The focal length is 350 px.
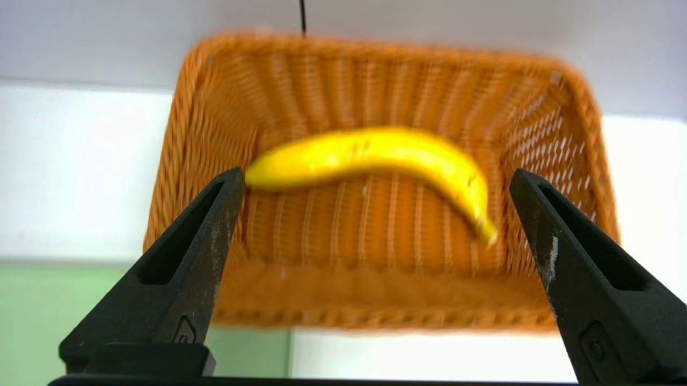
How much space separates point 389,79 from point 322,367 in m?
0.232

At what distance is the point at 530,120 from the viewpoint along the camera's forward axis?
0.938 feet

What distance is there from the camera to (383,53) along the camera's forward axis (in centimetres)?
25.5

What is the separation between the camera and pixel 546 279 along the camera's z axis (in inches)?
3.69

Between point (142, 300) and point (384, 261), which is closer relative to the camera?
point (142, 300)

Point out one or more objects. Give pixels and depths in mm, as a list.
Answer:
- orange basket (214, 108): 270 mm
- banana (375, 156): 275 mm

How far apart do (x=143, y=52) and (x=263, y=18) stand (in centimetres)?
11.1

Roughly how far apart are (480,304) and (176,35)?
0.290 metres

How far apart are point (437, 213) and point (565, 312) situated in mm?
214

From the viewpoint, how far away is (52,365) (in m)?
0.259

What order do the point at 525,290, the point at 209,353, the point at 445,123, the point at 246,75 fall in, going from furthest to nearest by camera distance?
the point at 445,123 → the point at 246,75 → the point at 525,290 → the point at 209,353

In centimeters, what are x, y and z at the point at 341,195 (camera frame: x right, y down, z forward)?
(-0.4, 0.1, 29.6)

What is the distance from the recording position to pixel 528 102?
0.922 feet

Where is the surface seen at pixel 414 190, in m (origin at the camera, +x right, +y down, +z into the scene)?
(0.058, -0.004, 0.301)

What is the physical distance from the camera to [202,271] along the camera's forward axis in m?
0.086

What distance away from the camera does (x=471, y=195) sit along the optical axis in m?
0.280

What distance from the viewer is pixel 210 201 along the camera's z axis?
4.04 inches

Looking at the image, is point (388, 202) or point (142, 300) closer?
point (142, 300)
